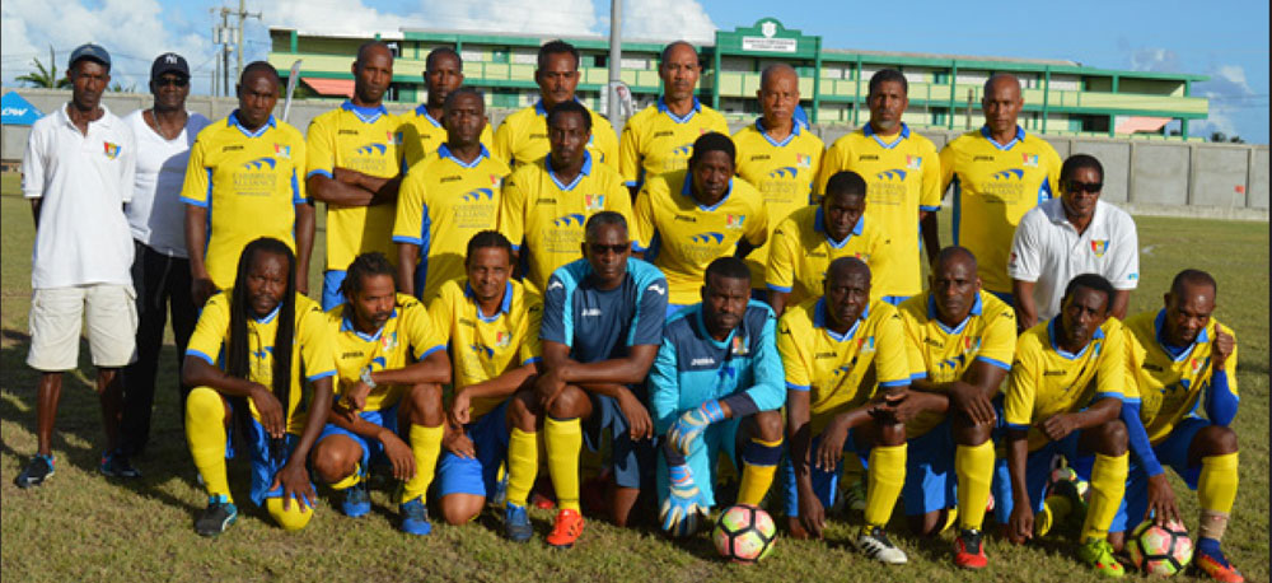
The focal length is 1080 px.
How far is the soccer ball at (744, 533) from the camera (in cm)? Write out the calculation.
Endpoints: (712, 532), (777, 532)
Physical size ≈ 28.1 cm
Size in pixels = 777 − 712 = 65 px
Distance = focal length × physical size / size in pixels = 1080 × 28.1 / 65 = 466.9 cm
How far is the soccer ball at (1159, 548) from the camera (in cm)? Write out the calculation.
Endpoints: (1124, 548), (1194, 548)
Physical size ≈ 30.0 cm
Size in pixels = 1194 − 1124 = 70 px
Distance = focal length × physical size / size in pixels = 1080 × 30.0 / 70 = 462.9 cm
